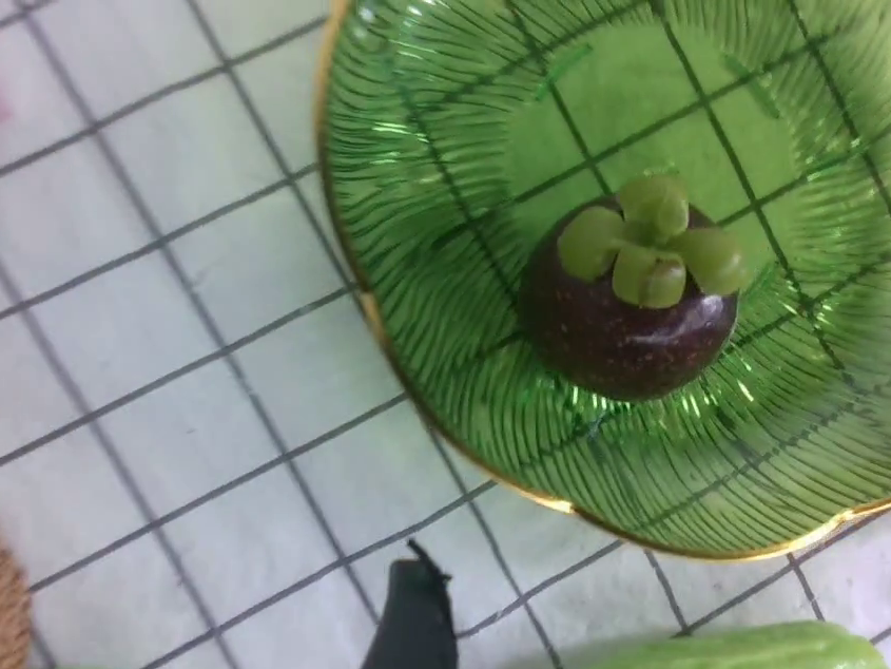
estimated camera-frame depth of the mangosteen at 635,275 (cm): 27
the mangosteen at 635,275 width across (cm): 6
